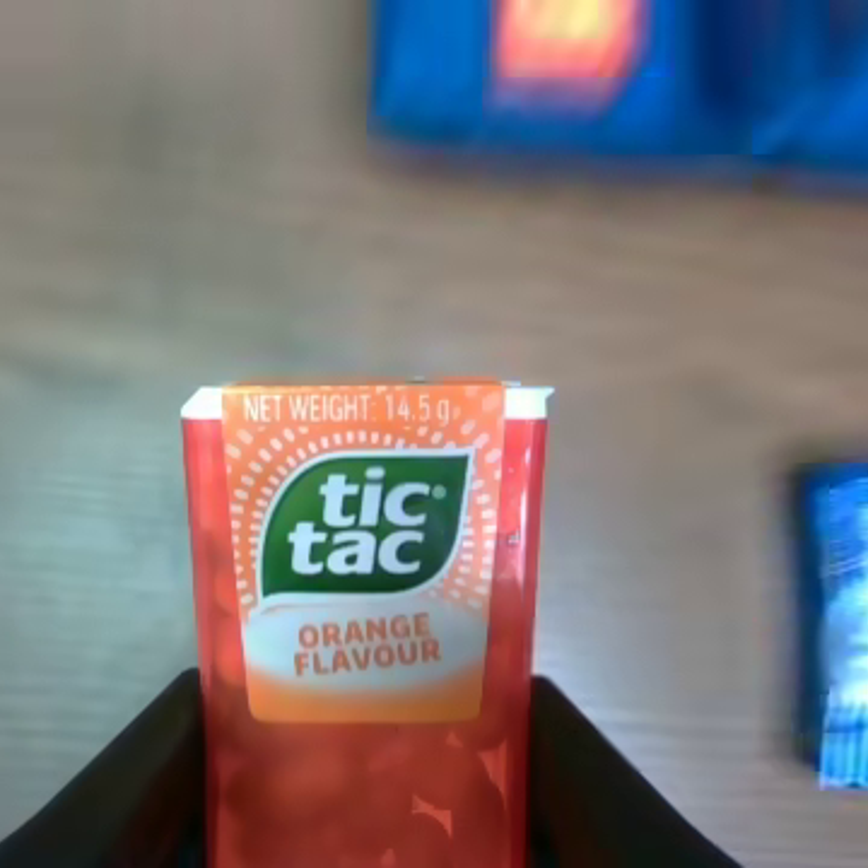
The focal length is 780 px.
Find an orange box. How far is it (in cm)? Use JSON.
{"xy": [362, 481], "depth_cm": 7.9}
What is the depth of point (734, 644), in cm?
21.0
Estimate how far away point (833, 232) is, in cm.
22.7
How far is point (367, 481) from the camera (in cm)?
7.9
